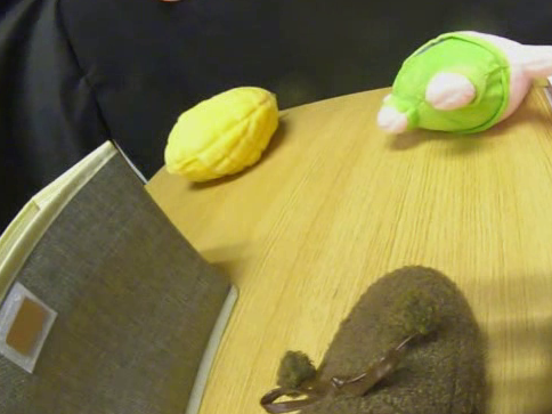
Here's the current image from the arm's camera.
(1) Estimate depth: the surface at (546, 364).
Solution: 137 mm
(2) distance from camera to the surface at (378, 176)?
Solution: 355 mm
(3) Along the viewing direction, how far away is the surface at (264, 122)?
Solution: 498 mm
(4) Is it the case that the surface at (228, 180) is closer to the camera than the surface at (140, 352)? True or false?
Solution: false
